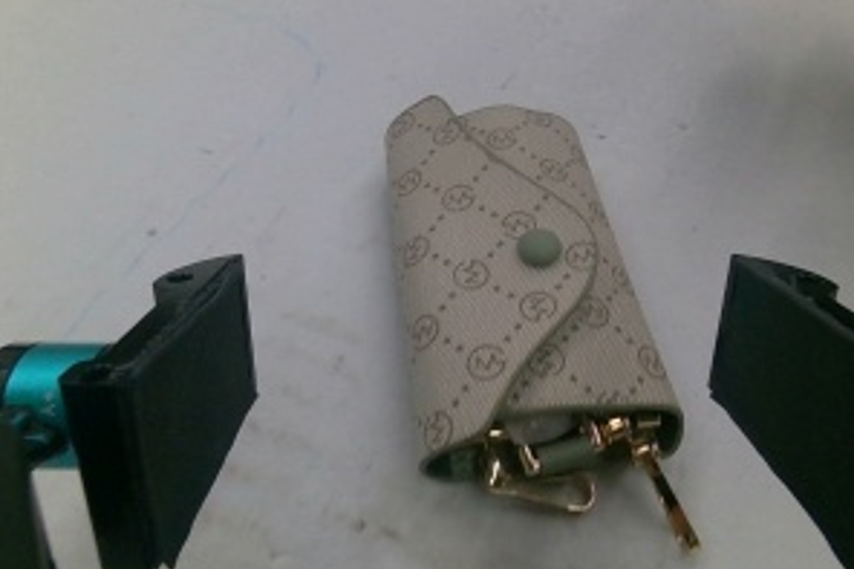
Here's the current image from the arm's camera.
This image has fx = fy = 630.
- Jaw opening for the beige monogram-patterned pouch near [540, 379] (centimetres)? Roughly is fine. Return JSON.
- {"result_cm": 6}
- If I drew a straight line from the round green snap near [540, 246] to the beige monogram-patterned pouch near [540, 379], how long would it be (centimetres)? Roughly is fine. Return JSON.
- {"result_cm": 3}
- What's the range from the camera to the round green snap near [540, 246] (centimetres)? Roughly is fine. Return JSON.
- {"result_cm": 15}
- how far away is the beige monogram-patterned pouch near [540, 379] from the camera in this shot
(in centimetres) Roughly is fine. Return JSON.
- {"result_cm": 14}
